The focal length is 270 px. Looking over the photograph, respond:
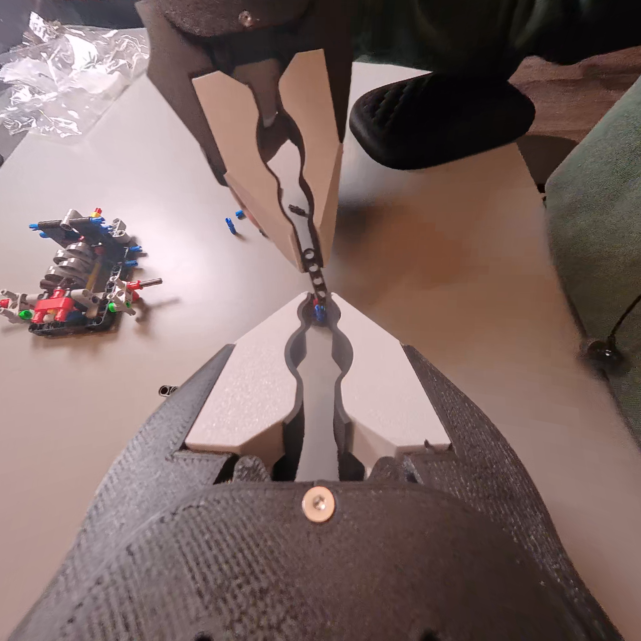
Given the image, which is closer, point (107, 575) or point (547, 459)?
point (107, 575)

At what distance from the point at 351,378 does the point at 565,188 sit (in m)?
0.248

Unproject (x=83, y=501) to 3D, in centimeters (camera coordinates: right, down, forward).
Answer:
(-13.8, 10.6, 15.7)

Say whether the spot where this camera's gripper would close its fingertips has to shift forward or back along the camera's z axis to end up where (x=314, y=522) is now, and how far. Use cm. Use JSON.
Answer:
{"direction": "back", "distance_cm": 10.3}

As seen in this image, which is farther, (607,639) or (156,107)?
(156,107)

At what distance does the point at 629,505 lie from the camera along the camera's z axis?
145 millimetres

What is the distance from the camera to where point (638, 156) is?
159 mm

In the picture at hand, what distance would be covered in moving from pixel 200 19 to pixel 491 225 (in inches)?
9.34

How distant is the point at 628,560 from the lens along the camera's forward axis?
135 millimetres

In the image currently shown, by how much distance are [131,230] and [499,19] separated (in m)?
0.365

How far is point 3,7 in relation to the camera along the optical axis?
1.183 ft

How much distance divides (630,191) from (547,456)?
16.5 cm

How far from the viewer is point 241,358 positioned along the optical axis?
0.294 feet

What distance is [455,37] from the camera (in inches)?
8.96

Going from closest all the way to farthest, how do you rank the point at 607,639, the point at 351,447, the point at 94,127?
the point at 607,639 → the point at 351,447 → the point at 94,127

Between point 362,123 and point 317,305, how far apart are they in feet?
0.770

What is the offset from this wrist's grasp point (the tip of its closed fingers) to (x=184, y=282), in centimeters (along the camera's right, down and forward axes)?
(-11.3, -1.7, 7.1)

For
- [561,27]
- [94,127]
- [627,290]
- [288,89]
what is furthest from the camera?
[94,127]

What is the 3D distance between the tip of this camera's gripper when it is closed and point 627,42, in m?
0.352

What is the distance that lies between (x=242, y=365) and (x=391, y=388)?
0.047 meters

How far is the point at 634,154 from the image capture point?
16.1 cm

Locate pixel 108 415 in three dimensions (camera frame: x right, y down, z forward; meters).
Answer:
(-0.141, 0.063, 0.178)

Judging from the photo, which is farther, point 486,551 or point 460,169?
point 460,169

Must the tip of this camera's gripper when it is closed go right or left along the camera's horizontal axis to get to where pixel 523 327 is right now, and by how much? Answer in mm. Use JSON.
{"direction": "right", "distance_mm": 145}

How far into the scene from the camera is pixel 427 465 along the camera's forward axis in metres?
0.060

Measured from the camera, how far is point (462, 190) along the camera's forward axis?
0.831 feet

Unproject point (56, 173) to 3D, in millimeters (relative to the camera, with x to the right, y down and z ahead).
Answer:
(-289, -161, 294)
